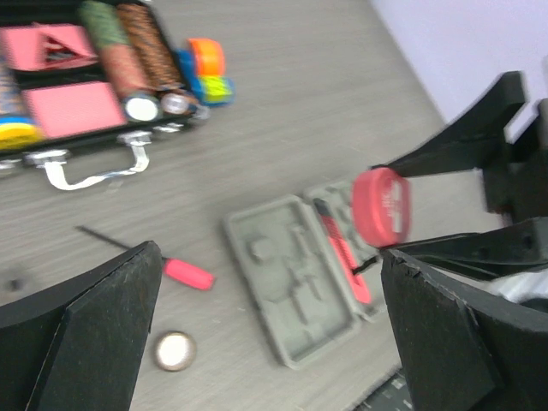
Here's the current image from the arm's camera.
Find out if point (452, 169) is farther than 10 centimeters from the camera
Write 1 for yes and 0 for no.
1
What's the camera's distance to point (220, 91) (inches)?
20.3 inches
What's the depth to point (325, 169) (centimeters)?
59.4 centimeters
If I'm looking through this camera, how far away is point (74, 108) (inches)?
17.1 inches
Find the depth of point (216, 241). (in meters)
0.472 meters
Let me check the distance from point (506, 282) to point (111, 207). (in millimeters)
680 millimeters
